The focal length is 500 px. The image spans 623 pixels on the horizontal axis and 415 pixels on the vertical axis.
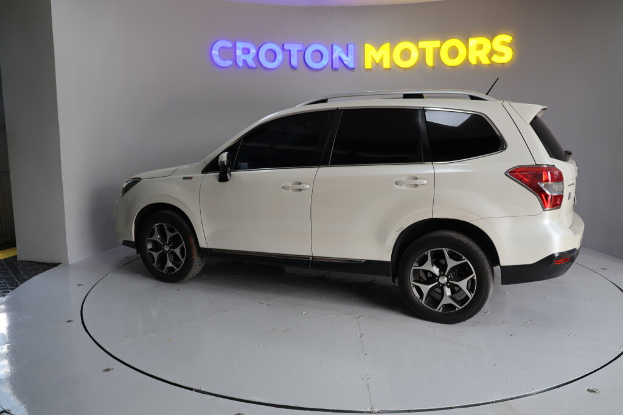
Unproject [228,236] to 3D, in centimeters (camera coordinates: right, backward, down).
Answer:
(-76, -455, 26)

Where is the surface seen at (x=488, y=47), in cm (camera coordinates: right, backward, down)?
(236, -666, -213)

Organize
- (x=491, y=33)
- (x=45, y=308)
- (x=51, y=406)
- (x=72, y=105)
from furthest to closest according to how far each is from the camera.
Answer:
(x=491, y=33), (x=72, y=105), (x=45, y=308), (x=51, y=406)

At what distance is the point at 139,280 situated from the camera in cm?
507

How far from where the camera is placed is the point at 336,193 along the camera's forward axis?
13.2ft

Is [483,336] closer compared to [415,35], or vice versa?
[483,336]

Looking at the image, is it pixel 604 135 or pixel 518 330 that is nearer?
pixel 518 330

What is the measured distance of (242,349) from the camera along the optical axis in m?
3.47

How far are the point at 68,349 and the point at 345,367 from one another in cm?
195

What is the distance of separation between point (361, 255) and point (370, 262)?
0.09 meters

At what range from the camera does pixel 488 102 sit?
3824mm

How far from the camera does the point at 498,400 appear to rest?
2811 mm

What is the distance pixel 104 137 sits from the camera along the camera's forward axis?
20.1 ft

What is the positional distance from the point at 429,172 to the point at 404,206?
32 centimetres

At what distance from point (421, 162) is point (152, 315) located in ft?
8.22

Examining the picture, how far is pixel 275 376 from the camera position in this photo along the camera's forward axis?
310 cm

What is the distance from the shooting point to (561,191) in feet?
11.6

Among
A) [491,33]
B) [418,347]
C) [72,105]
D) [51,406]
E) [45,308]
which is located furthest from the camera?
[491,33]

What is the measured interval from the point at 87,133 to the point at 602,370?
18.3 feet

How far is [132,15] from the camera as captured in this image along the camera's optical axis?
634 cm

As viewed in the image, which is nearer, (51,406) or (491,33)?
(51,406)

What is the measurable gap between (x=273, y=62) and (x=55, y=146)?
126 inches

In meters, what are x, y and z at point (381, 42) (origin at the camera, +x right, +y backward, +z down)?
(1.00, -7.10, -2.34)
